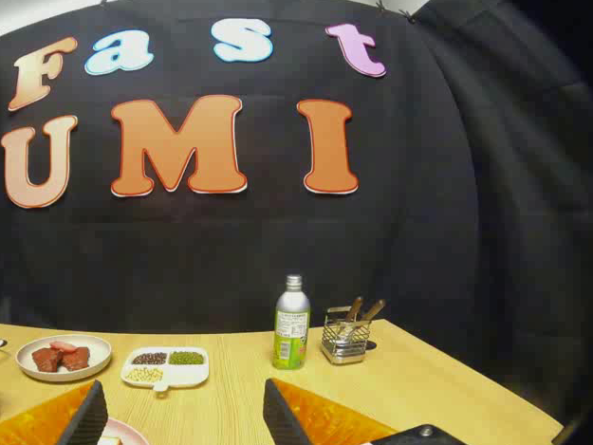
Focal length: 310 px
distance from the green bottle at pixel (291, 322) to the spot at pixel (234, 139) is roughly 572 mm
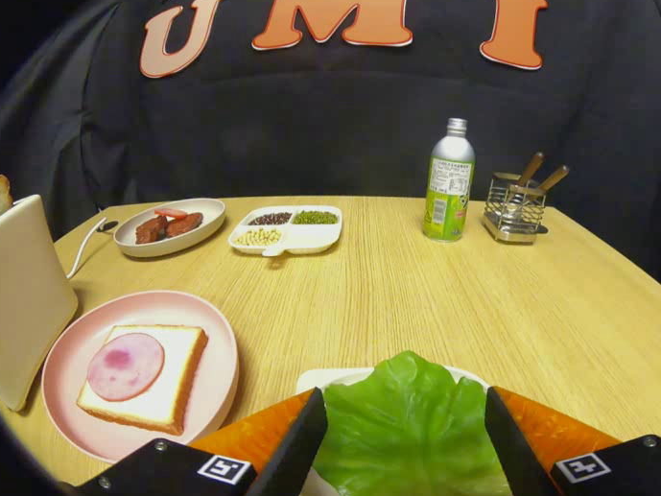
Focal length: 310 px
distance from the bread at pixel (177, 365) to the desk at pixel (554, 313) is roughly 366 mm
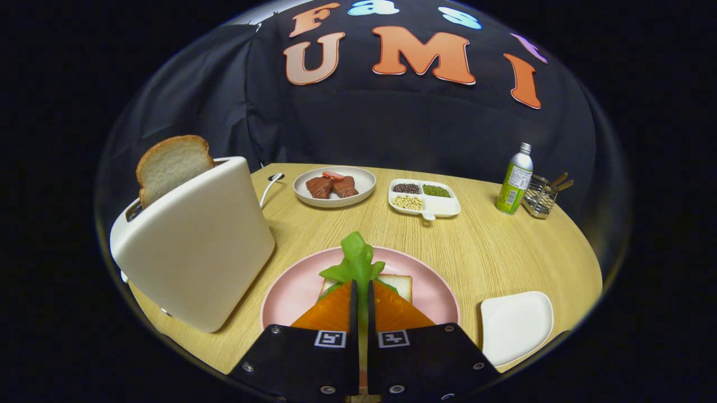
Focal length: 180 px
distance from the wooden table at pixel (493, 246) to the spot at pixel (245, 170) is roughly 409 mm
